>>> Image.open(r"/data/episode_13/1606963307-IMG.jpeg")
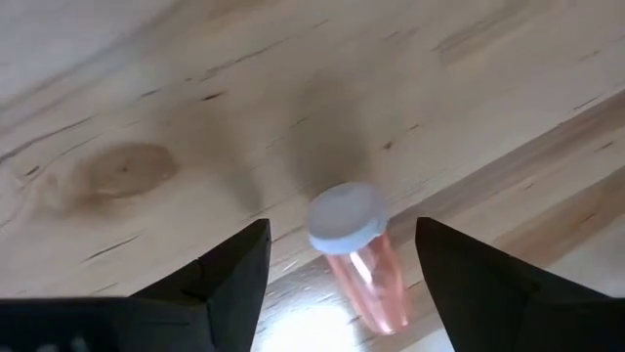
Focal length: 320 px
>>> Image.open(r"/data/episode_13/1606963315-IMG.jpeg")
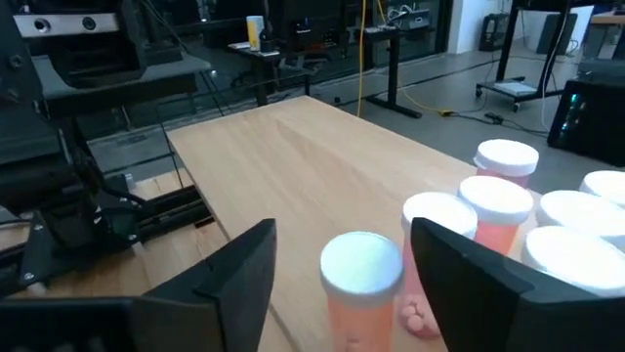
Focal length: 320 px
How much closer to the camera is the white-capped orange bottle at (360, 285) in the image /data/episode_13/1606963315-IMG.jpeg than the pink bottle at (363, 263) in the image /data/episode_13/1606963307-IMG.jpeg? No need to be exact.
2 cm

